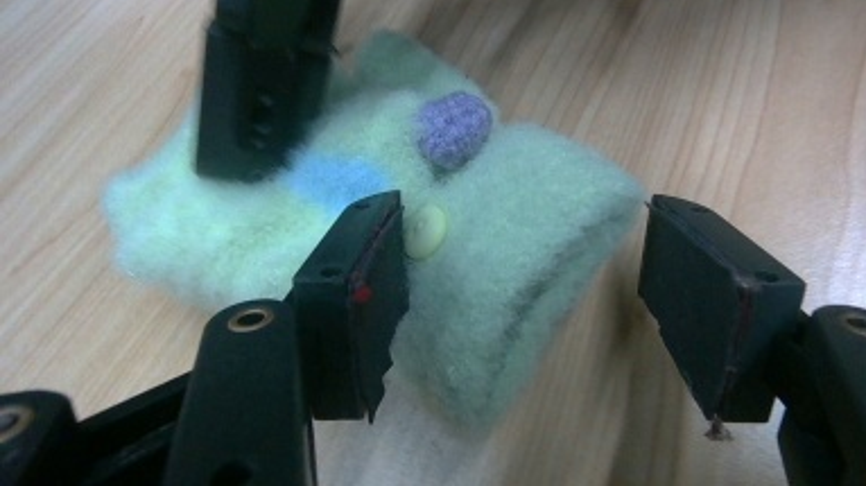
In this image, the depth of the purple knitted knob is roughly 4.6 in.
The real width of the purple knitted knob is roughly 0.8 in.
